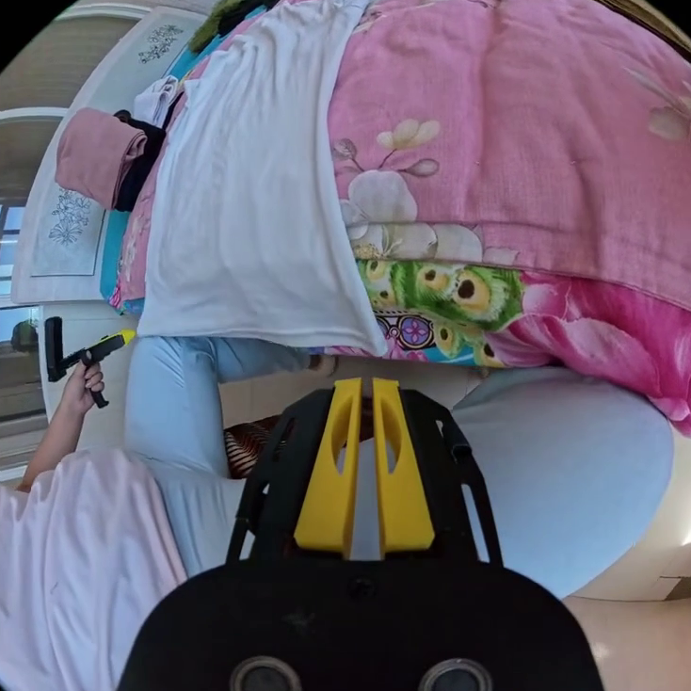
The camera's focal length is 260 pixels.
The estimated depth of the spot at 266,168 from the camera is 0.26 m.
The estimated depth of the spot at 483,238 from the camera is 0.16 m.
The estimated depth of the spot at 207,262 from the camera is 0.34 m.
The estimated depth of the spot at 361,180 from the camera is 0.19 m.
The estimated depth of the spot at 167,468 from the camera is 0.35 m.
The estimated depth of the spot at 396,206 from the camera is 0.18 m.
